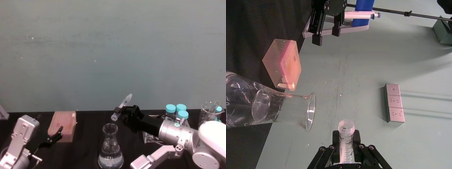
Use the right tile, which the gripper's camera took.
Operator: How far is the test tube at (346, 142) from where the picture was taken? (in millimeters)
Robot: 148 millimetres
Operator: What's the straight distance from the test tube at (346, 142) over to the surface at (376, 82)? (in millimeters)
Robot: 838 millimetres
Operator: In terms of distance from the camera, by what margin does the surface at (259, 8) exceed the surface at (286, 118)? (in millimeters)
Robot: 132 millimetres
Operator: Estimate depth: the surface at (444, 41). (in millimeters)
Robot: 1217 millimetres
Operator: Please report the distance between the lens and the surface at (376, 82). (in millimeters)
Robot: 947 millimetres
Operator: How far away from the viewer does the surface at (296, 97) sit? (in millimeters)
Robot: 153 millimetres
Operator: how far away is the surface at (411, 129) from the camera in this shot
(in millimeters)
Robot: 792 millimetres
